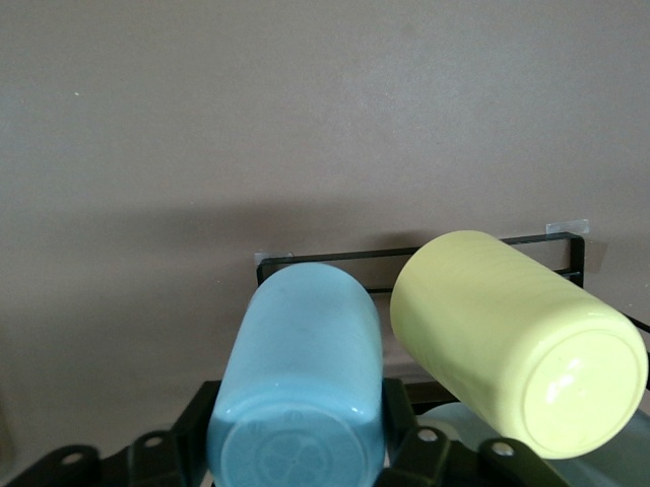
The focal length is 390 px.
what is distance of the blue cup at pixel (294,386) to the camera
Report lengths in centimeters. Approx. 11.8 cm.
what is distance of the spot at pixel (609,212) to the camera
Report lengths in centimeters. Approx. 27.9 cm.
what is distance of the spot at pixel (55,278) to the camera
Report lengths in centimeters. Approx. 28.5 cm.
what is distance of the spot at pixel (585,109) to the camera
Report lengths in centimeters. Approx. 26.3 cm.
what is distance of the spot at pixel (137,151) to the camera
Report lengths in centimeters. Approx. 26.5 cm.
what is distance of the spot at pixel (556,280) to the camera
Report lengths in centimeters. Approx. 14.5 cm.
